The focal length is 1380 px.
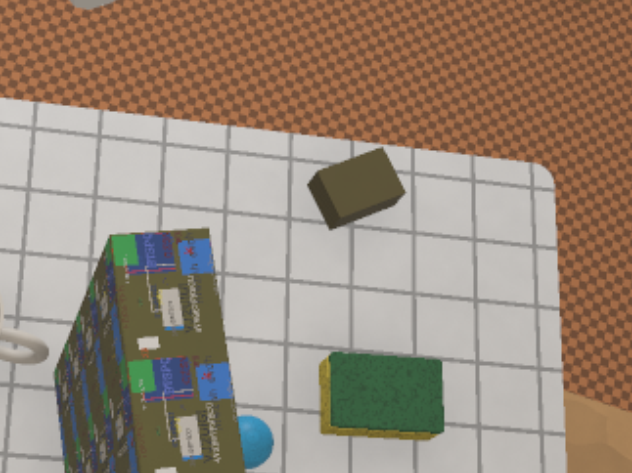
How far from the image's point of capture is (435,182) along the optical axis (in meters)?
1.155

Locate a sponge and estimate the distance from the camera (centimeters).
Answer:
[380,395], 104.1 centimeters

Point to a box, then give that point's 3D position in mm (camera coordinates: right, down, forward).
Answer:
(153, 438), at (-83, 104, 702)

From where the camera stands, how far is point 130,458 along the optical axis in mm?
721

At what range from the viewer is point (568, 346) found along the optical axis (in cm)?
214.3

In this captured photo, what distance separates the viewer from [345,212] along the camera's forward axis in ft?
3.574

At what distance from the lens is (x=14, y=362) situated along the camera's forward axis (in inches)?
38.70

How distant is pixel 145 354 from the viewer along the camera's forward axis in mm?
716

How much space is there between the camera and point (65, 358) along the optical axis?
37.01 inches
